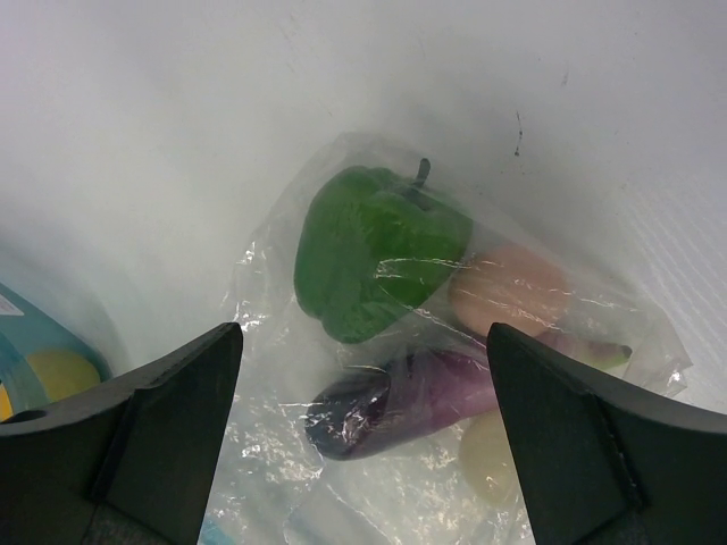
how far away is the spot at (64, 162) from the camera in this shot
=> Estimated at 14.3 in.
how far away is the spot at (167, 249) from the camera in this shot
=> Estimated at 12.9 in.
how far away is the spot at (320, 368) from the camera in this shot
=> Estimated at 11.1 in.
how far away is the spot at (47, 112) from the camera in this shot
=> Estimated at 14.6 in.
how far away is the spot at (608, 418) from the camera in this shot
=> Estimated at 3.1 in.
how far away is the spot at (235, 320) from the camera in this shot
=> Estimated at 12.1 in.
